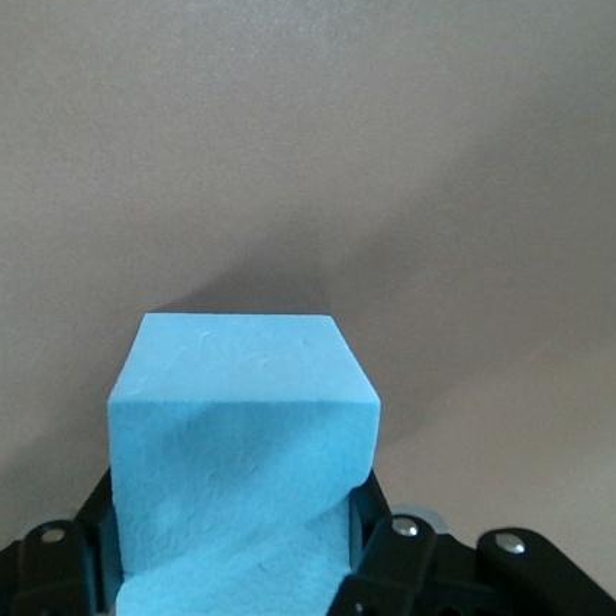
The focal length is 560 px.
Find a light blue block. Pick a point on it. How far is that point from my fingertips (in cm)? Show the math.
Where the fingertips would meet: pixel (242, 474), depth: about 16.4 cm
Light blue block: pixel (244, 413), depth: about 12.3 cm
Ahead = object depth - fingertip depth = 12.3 - 16.4 = -4.1 cm
Right of the fingertips: about 0.3 cm
Down from the fingertips: about -2.8 cm
Distance = sqrt(ahead^2 + right^2 + down^2) = sqrt((-4.1)^2 + 0.3^2 + (-2.8)^2) = 5.0 cm
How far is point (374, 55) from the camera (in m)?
0.163
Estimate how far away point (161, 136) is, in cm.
16.2
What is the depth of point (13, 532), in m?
0.187
